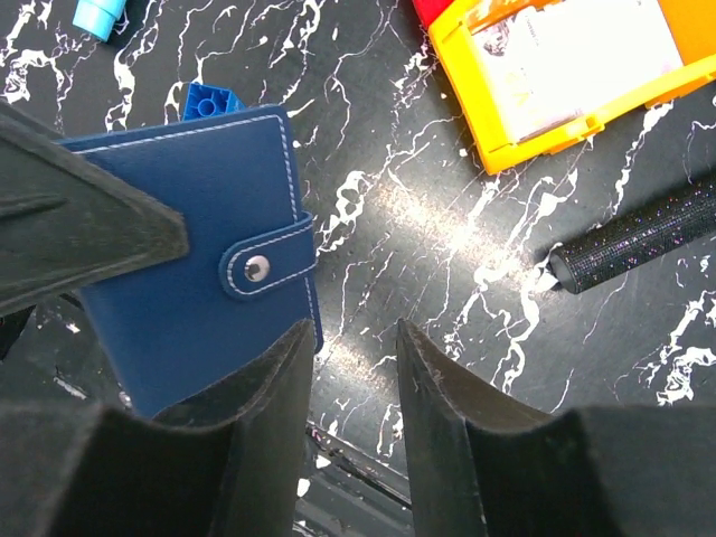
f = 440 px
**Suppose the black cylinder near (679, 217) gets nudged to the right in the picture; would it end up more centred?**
no

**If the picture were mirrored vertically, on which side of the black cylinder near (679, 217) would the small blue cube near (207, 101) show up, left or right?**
left

